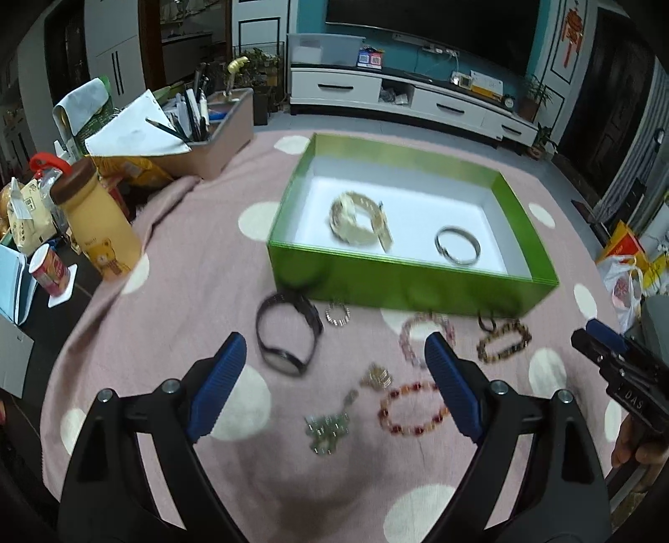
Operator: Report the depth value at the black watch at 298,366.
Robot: The camera sees the black watch at 298,366 at a depth of 17.5 cm.
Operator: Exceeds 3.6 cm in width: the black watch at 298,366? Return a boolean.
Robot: True
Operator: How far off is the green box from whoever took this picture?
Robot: From the lens, the green box is about 35.2 cm away.
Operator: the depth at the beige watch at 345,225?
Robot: The depth at the beige watch at 345,225 is 26.5 cm.
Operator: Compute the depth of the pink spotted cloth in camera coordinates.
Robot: Measured from the camera, the pink spotted cloth is 18.7 cm away.
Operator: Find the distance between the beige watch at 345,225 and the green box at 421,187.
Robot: The direct distance between the beige watch at 345,225 and the green box at 421,187 works out to 16.3 cm.
